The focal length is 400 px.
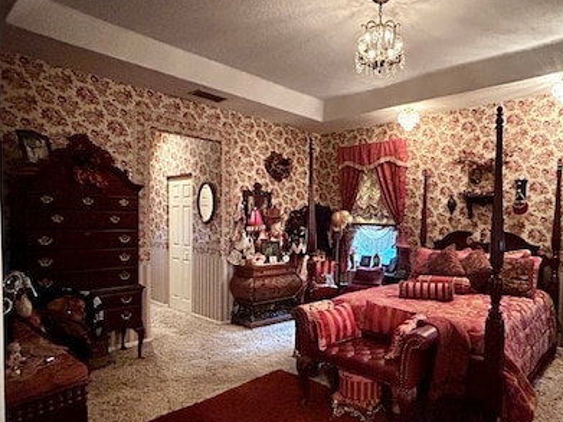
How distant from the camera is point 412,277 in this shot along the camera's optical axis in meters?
4.30

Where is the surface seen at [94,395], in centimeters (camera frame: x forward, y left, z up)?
(321, 140, -142)

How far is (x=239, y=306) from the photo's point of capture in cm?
520

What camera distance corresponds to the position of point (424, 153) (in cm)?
502

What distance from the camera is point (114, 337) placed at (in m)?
4.30

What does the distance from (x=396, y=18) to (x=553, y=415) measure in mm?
3177

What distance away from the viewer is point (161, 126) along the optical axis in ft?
15.4

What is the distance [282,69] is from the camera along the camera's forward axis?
4.42m

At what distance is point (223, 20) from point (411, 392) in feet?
10.2

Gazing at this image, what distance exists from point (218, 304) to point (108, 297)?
1.67 meters

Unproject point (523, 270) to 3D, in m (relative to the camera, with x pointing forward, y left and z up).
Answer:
(3.53, -2.37, -0.58)

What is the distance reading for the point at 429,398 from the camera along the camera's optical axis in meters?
2.21

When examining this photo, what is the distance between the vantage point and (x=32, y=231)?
357cm

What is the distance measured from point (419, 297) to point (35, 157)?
3.64 meters

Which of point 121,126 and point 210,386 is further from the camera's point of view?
point 121,126

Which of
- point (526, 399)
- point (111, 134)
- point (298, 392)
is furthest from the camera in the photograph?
point (111, 134)

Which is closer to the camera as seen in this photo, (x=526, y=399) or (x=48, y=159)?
(x=526, y=399)

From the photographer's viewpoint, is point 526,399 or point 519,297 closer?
point 526,399

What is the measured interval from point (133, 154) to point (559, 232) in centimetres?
458

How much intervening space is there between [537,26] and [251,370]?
380cm

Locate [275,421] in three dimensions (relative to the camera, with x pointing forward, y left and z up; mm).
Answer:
(2627, 23, -1424)

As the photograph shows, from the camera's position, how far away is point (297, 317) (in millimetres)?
2868

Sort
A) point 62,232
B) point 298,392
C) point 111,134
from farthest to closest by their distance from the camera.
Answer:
1. point 111,134
2. point 62,232
3. point 298,392
